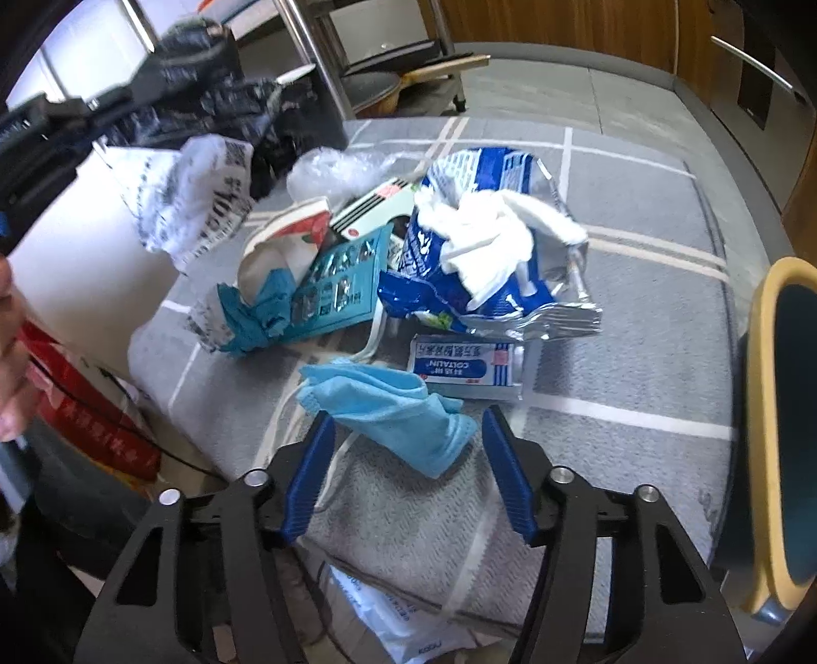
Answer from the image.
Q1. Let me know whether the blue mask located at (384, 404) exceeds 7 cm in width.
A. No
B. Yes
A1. A

